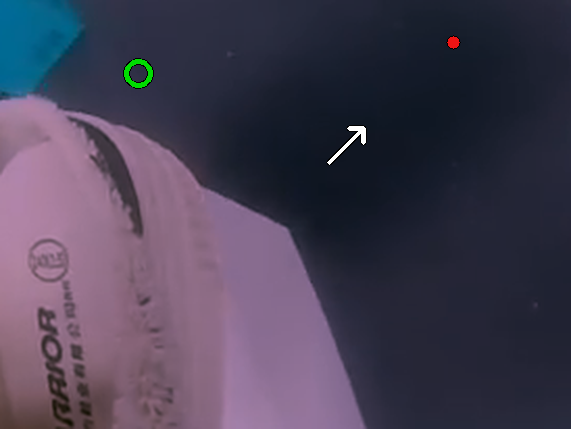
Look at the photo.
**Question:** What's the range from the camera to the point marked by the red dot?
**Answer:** Approximately 325 millimeters.

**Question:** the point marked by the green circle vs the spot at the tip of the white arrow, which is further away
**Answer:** The point marked by the green circle.

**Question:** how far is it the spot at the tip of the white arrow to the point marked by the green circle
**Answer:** Approximately 247 millimeters.

